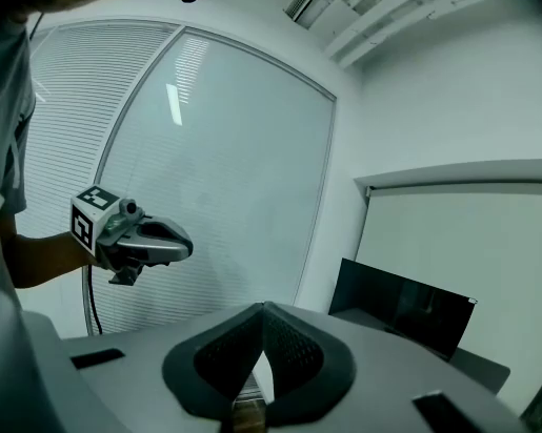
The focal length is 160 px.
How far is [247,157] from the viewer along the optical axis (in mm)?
774

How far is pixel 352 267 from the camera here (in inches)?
29.09

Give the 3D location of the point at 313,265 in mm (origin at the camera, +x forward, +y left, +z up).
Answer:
(947, -264, -303)

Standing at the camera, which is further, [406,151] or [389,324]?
[406,151]

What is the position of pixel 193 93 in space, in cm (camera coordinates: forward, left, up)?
(65.2, 38.7, 63.6)

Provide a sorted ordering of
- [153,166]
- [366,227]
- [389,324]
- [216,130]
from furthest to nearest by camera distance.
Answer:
[366,227], [216,130], [153,166], [389,324]

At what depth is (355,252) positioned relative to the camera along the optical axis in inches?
43.58

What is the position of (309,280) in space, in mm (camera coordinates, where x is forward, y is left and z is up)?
(939, -247, -398)

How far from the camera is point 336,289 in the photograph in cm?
79.0

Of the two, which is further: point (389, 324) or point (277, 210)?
point (277, 210)

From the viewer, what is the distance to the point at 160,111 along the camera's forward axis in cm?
59.5

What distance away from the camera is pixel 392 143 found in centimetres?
86.4

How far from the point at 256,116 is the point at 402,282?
3.394ft

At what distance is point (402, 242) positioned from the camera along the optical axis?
796 millimetres

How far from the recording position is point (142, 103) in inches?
21.83

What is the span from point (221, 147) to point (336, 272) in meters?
1.052

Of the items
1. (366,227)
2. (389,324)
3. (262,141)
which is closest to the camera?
(389,324)

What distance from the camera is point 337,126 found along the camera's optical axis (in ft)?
3.353

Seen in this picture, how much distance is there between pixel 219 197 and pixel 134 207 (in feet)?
1.674

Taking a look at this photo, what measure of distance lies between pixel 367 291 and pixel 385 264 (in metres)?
0.371

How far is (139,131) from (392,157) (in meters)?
1.395

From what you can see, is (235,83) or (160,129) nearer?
(160,129)

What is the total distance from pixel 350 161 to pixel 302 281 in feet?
2.966
